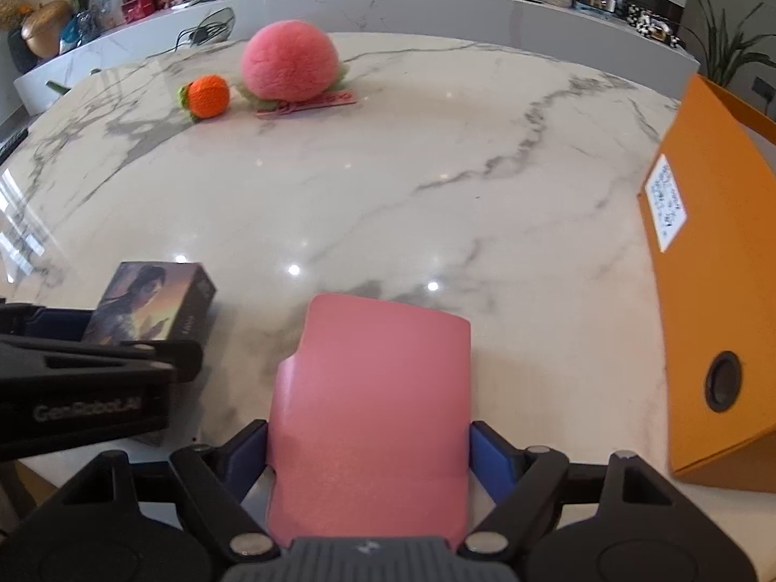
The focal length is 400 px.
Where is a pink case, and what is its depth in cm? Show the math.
Pixel: (377, 401)
Endpoints: (269, 419), (471, 420)
Span in the image = √((471 − 269)² + (420 − 419)²) = 202 px
Physical span ≈ 6.9 cm
Depth = focal length × physical span / span in the image = 400 × 6.9 / 202 = 13.7 cm
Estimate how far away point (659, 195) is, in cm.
20.7
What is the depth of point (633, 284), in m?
0.20
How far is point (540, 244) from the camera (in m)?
0.22
